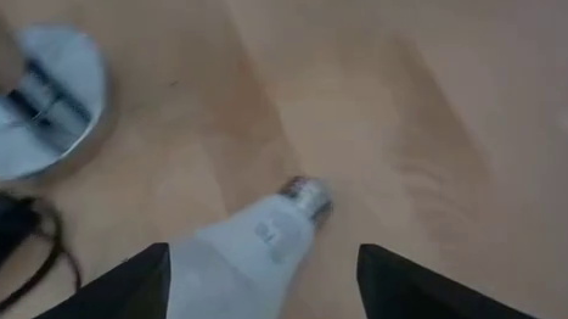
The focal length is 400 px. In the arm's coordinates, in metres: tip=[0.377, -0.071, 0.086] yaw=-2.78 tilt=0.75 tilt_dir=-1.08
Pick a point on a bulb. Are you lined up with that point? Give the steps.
Bulb: pixel (237, 261)
Going straight down, the gripper lands at: (269, 286)
Error right in the image ≈ -0.011 m
Error up in the image ≈ 0.010 m
Image right, in the arm's axes = (cos(yaw), sin(yaw)) = (cos(-2.78), sin(-2.78)) = (-0.935, -0.354)
Image up, in the arm's axes = (-sin(yaw), cos(yaw)) = (0.354, -0.935)
Move = error right × image right + error up × image up = -0.011 × (-0.935, -0.354) + 0.010 × (0.354, -0.935) = (0.014, -0.005) m
New position = tip + move = (0.377, -0.071) + (0.014, -0.005) = (0.391, -0.076) m
Distance to move = √(0.014² + (-0.005)²) = 0.015 m
Lined up (within 0.02 m)? 0.015 < 0.02, so yes
